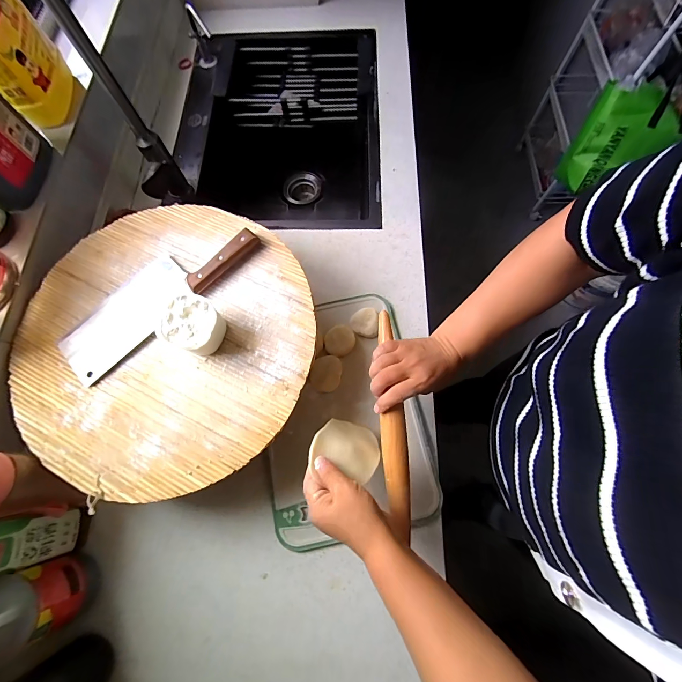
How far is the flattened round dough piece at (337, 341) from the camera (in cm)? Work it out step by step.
Edge pixels: (339, 324), (339, 358)
Actual span ≈ 5.7 cm
Span in the image = 358 − 324 = 34 px
Focal length ≈ 340 px
Distance from the camera = focal length × actual span ÷ span in the image = 340 × 5.7 ÷ 34 = 57.0 cm
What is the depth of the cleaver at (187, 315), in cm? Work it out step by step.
Edge pixels: (81, 383), (258, 238)
Actual span ≈ 32.9 cm
Span in the image = √((258 − 81)² + (383 − 238)²) = 229 px
Distance from the camera = focal length × actual span ÷ span in the image = 340 × 32.9 ÷ 229 = 48.8 cm
